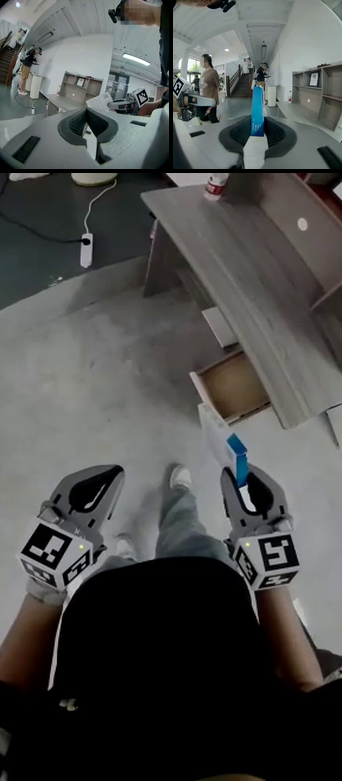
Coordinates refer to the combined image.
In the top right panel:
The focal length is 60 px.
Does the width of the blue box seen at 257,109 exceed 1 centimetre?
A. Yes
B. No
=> A. Yes
